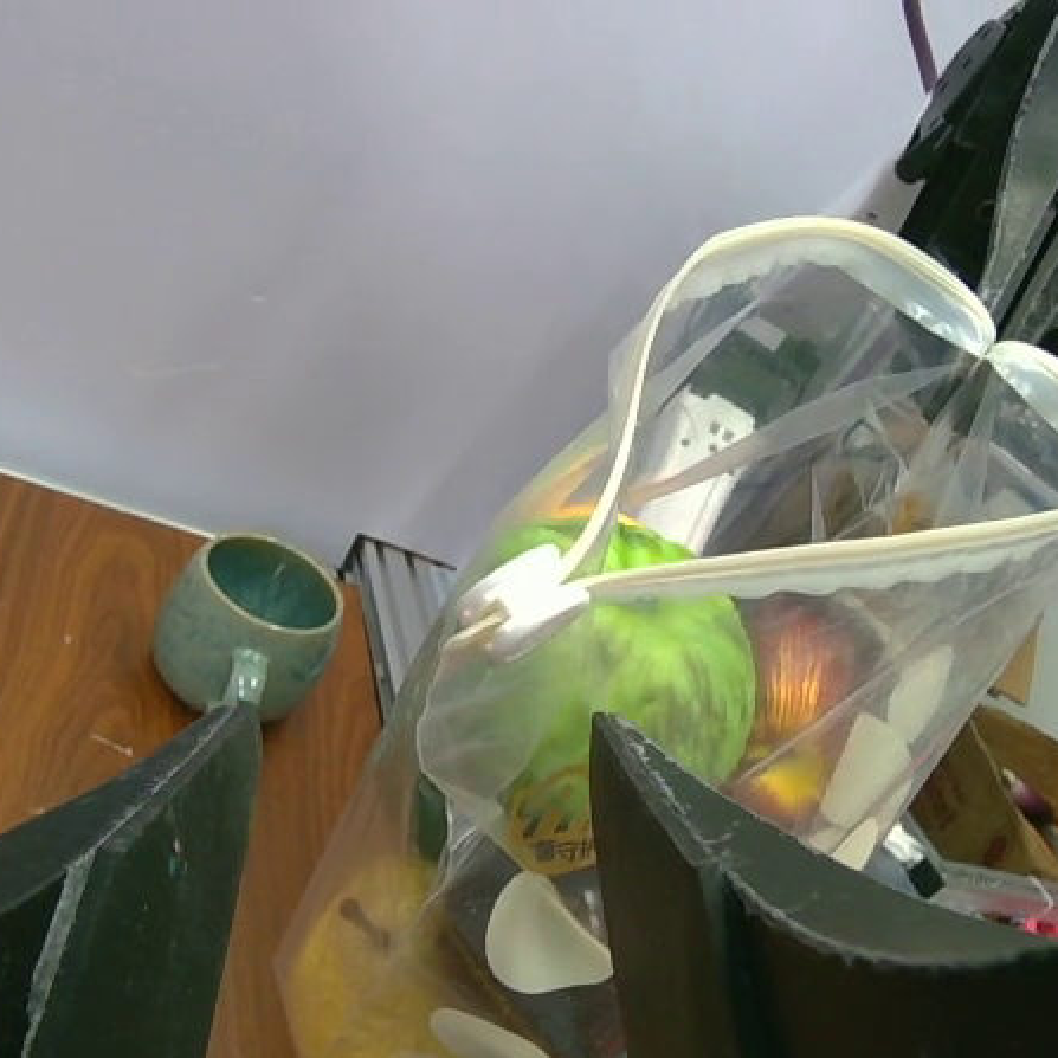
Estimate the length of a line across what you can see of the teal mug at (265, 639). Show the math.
Physical span ≈ 10.1 cm
Edges: (169, 592), (326, 670)
Span in pixels = √((326 - 169)² + (670 - 592)²) = 175 px
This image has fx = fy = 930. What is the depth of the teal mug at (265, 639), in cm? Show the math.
Depth = focal length · physical span / span in pixels = 930 · 10.1 / 175 = 53.7 cm
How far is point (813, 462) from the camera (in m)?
0.23
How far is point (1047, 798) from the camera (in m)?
1.50
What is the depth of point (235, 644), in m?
0.51
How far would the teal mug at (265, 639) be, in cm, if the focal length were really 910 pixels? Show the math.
Depth = focal length · physical span / span in pixels = 910 · 10.1 / 175 = 52.5 cm
